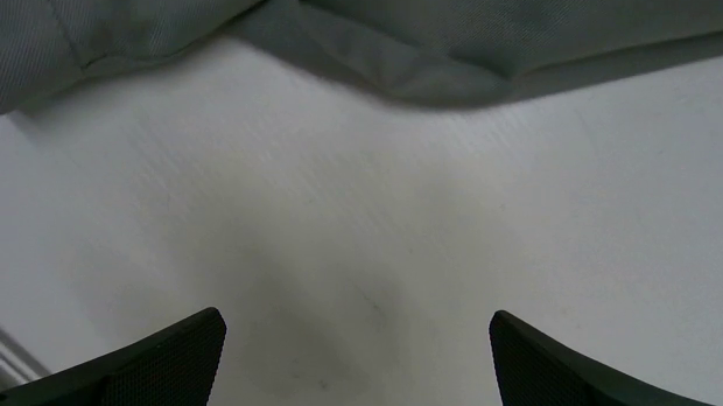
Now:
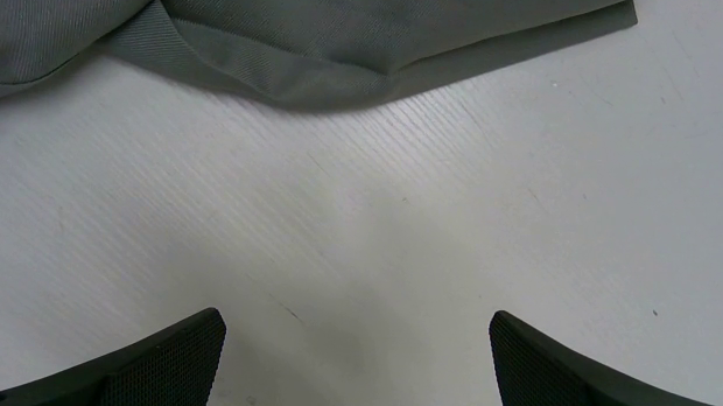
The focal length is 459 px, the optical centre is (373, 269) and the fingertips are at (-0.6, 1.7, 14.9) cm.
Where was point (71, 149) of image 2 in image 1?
[185, 125]
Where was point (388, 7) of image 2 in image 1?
[523, 8]
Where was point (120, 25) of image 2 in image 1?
[251, 7]
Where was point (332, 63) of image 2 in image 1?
[453, 62]
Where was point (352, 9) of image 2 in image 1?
[484, 8]
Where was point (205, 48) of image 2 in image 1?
[328, 36]
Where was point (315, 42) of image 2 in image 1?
[439, 39]
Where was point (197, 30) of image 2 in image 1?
[323, 18]
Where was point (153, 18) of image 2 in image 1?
[282, 2]
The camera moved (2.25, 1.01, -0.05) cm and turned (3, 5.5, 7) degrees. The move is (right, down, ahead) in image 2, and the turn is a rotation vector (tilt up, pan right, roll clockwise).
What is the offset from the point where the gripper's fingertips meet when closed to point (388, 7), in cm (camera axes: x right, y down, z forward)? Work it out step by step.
In image 1: (523, 8)
Lens distortion: small
Corrected for the turn = (523, 8) rotated by (-3, -5.5, -7) degrees = (443, 32)
Parallax in x = 443 − 388 = 55 px
Pixels from centre = 443 − 373 = 70 px
Depth = (focal length × move right − pixels from centre × move ahead) / parallax = (459 × 2.25 − 70 × (-0.05)) / 55 = (1032.75 − (-3.5)) / 55 = 1036.25 / 55 = 18.8 cm
Right of the camera = (x − centre x) × depth / focal length = (388 − 373) × 18.8 / 459 = 0.6 cm
Down from the camera = (y − centre y) × depth / focal length = (7 − 269) × 18.8 / 459 = -10.7 cm
Offset = (right, down, depth) − fingertips = (0.6, -10.7, 18.8) − (-0.6, 1.7, 14.9) = (1.2, -12.4, 3.9) cm
Would the fingertips close on that exact spot? no
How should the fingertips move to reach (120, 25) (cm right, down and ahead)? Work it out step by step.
In image 1: (251, 7)
Lens distortion: small
Corrected for the turn = (251, 7) rotated by (-3, -5.5, -7) degrees = (176, 49)
Parallax in x = 176 − 120 = 56 px
Pixels from centre = 176 − 373 = -197 px
Depth = (focal length × move right − pixels from centre × move ahead) / parallax = (459 × 2.25 − (-197) × (-0.05)) / 56 = (1032.75 − 9.85) / 56 = 1022.9 / 56 = 18.3 cm
Right of the camera ≈ -10.3 cm
Down from the camera ≈ -10.0 cm
Offset = (right, down, depth) − fingertips = (-10.3, -10.0, 18.3) − (-0.6, 1.7, 14.9) = (-9.7, -11.7, 3.4) cm
Would the fingertips close on that exact spot? no
